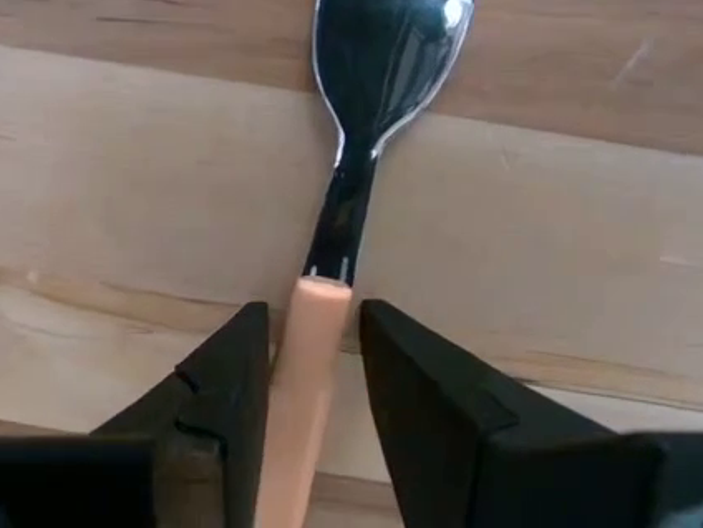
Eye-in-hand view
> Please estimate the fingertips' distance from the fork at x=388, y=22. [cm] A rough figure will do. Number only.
6
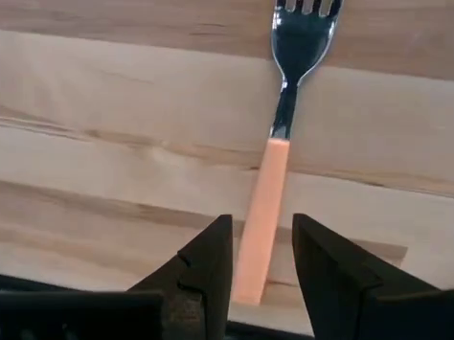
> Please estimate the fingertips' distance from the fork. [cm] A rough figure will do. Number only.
8
